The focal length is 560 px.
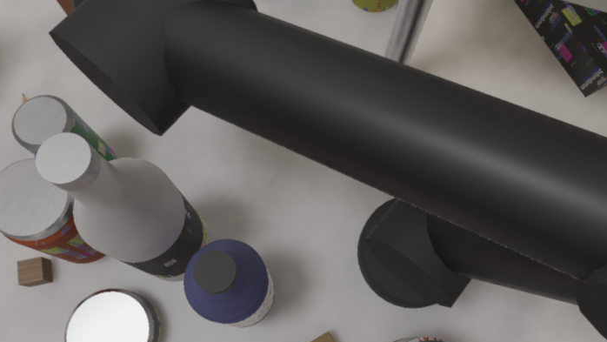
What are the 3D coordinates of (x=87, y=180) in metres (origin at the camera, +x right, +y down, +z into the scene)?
(-0.123, 0.005, 0.327)

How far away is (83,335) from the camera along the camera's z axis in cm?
54.8

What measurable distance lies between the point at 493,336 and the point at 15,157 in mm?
553

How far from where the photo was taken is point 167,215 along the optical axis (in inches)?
16.60

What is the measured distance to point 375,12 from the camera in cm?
68.8

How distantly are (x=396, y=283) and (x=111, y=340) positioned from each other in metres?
0.28

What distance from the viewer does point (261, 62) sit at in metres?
0.30

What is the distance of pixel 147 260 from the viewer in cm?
45.4

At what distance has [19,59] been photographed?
2.202ft

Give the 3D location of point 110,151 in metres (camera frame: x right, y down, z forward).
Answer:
(-0.207, -0.021, 0.615)

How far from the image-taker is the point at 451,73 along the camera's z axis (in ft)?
1.55

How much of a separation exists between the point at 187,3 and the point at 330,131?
0.12 meters

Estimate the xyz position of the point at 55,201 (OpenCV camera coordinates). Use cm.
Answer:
(-20.7, 2.5, 47.9)

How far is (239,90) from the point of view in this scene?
30.5cm

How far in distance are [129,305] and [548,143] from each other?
0.44m

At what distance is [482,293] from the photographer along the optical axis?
23.40 inches
